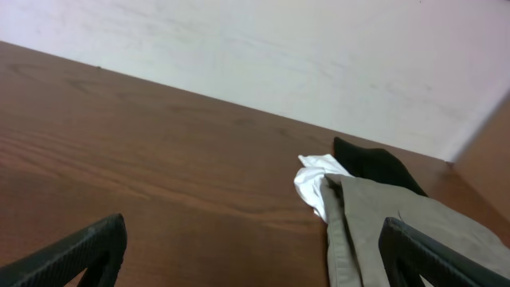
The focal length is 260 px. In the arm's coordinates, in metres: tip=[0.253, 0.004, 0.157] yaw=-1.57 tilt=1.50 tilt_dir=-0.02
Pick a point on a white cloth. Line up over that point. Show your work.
White cloth: at (321, 164)
Where the gripper would land: below the image
Offset right in the image: about 0.160 m
Offset up in the image: about 0.324 m
Image right, in the arm's axes = (cos(yaw), sin(yaw)) = (cos(-1.57), sin(-1.57)) = (0.001, -1.000)
Image up, in the arm's axes = (-sin(yaw), cos(yaw)) = (1.000, 0.001)
Move = offset right * image right + offset up * image up = 0.160 * (0.001, -1.000) + 0.324 * (1.000, 0.001) = (0.324, -0.160) m
Target = tip + move = (0.253, 0.004) + (0.324, -0.160) = (0.577, -0.156) m
Distance to move = sqrt(0.324^2 + (-0.160)^2) = 0.361 m
Already lined up (within 0.02 m)? 0.361 >= 0.02, so no
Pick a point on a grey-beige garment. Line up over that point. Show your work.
Grey-beige garment: at (376, 202)
Where the gripper would land: below the image
Offset right in the image: about 0.186 m
Offset up in the image: about 0.186 m
Image right, in the arm's axes = (cos(yaw), sin(yaw)) = (cos(-1.57), sin(-1.57)) = (0.001, -1.000)
Image up, in the arm's axes = (-sin(yaw), cos(yaw)) = (1.000, 0.001)
Move = offset right * image right + offset up * image up = 0.186 * (0.001, -1.000) + 0.186 * (1.000, 0.001) = (0.186, -0.186) m
Target = tip + move = (0.253, 0.004) + (0.186, -0.186) = (0.439, -0.182) m
Distance to move = sqrt(0.186^2 + (-0.186)^2) = 0.263 m
Already lined up (within 0.02 m)? 0.263 >= 0.02, so no
